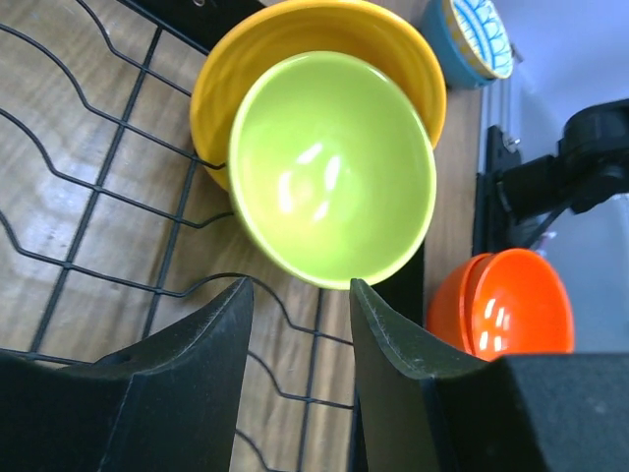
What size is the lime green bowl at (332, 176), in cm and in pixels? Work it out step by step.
Actual size: about 10.8 cm
Edges: (332, 52), (332, 288)
Size in pixels = 288 - 52 = 236 px
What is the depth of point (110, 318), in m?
0.177
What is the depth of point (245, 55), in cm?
16.8
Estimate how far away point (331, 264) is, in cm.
18.9
